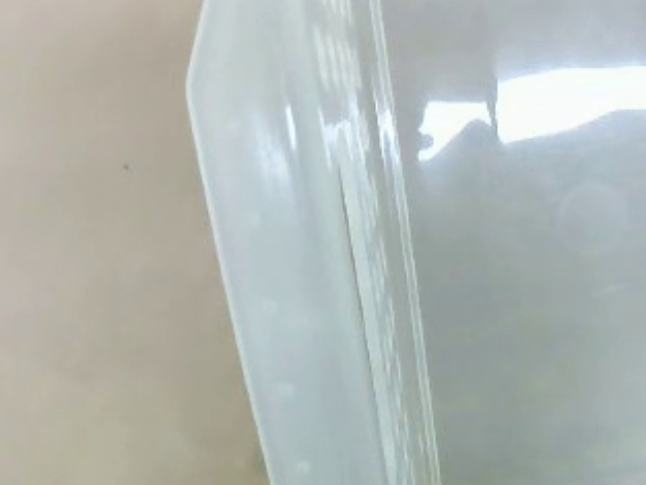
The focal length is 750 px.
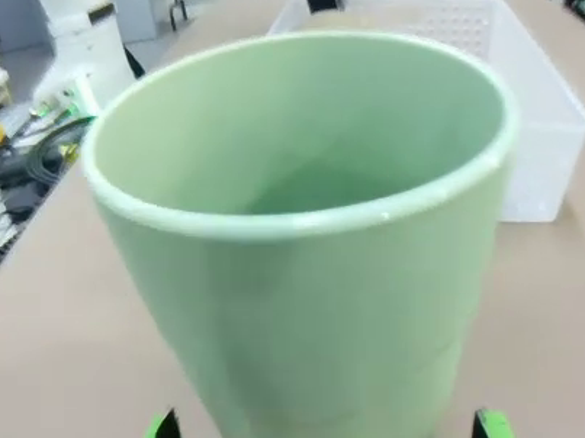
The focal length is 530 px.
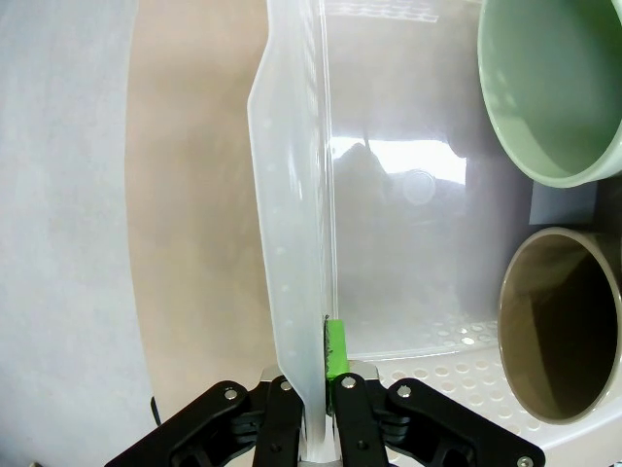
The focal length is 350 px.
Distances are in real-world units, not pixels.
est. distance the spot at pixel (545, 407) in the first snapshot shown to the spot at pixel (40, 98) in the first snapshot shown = 15 cm
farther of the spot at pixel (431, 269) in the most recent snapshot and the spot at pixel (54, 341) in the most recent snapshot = the spot at pixel (54, 341) in the most recent snapshot
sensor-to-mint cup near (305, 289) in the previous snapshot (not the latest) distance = 8 cm
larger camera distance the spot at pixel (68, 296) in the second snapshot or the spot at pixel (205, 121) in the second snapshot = the spot at pixel (68, 296) in the second snapshot
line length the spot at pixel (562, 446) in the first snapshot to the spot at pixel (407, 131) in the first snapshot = 9 cm
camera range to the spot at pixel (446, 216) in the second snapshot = 8 cm
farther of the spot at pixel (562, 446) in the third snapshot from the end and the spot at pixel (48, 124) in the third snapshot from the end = the spot at pixel (562, 446) in the third snapshot from the end
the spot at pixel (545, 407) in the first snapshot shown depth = 19 cm
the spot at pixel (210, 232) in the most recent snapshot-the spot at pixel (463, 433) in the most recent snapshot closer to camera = the spot at pixel (463, 433) in the most recent snapshot
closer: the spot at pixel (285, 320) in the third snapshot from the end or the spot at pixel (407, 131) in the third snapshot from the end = the spot at pixel (285, 320) in the third snapshot from the end
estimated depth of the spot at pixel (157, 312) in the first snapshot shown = 17 cm
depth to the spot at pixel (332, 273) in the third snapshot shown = 17 cm
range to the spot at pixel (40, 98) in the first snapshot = 16 cm
